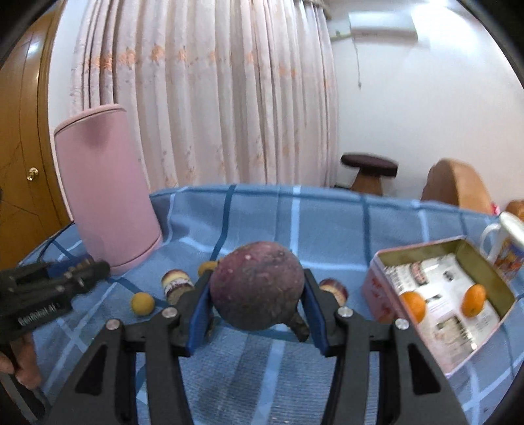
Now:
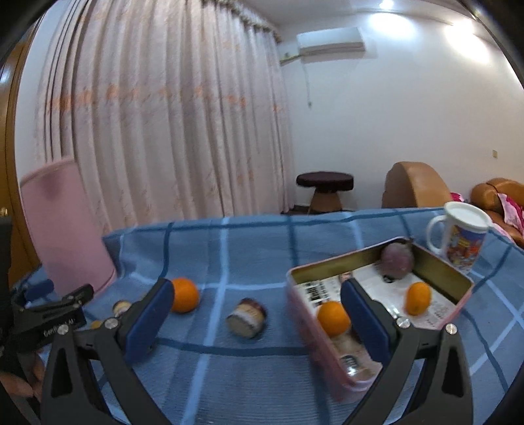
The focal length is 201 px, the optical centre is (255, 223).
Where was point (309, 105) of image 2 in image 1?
[359, 86]
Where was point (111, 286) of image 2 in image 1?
[157, 251]
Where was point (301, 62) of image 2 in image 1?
[352, 41]
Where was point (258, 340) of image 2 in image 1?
hidden
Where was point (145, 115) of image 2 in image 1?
[193, 77]
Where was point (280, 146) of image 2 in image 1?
[327, 123]
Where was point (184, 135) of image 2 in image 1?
[233, 100]
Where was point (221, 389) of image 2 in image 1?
[299, 382]
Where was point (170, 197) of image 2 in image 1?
[214, 161]
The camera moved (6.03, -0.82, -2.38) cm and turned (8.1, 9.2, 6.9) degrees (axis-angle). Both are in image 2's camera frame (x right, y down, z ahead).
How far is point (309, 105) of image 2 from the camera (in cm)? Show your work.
Same point in image 1: (359, 86)
Lens distortion: too large to triangulate
Depth ≈ 212.2 cm
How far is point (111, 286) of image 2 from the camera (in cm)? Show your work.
Same point in image 1: (157, 251)
Lens distortion: too large to triangulate
Depth ≈ 25.1 cm
